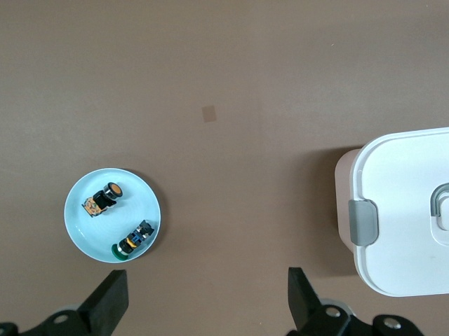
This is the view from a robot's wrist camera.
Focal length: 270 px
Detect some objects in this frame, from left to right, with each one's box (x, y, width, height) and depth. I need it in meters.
- light blue plate: [64, 168, 97, 95], 0.538 m
- white plastic storage box: [335, 127, 114, 169], 0.370 m

